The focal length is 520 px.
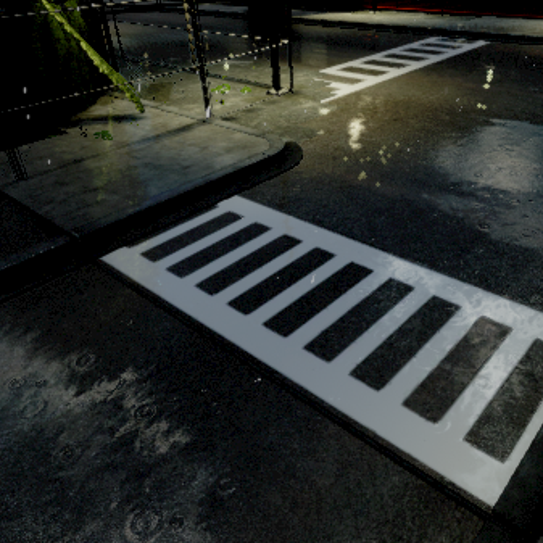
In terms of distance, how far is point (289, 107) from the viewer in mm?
14385

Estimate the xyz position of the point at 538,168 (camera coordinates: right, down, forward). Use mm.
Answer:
(5500, -2129, 9957)

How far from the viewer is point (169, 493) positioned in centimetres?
486

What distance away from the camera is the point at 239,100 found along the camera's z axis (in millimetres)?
15295

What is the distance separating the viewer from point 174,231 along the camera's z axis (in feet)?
29.5

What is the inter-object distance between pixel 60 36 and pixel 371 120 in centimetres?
834

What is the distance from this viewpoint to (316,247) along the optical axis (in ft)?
26.7

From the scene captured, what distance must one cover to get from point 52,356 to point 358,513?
13.5ft

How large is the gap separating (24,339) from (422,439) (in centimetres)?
502

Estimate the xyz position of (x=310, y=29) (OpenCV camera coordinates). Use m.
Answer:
(2.14, -12.96, 26.70)

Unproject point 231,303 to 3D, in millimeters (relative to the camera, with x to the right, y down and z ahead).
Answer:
(-511, 412, 7132)

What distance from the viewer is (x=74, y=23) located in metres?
14.2

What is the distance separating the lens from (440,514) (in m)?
4.37

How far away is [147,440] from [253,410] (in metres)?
1.08

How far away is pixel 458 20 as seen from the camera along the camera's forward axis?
26.1 meters

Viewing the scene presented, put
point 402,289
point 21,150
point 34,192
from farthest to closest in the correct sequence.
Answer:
point 21,150, point 34,192, point 402,289

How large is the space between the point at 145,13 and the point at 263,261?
35054 mm

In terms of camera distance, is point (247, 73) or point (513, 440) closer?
point (513, 440)

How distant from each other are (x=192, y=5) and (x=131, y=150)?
3737 millimetres

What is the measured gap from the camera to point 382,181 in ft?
32.9

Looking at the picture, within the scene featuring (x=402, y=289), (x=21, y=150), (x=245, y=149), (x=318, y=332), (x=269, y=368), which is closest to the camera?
(x=269, y=368)

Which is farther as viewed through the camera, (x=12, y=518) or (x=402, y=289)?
(x=402, y=289)

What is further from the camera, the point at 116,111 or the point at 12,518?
the point at 116,111
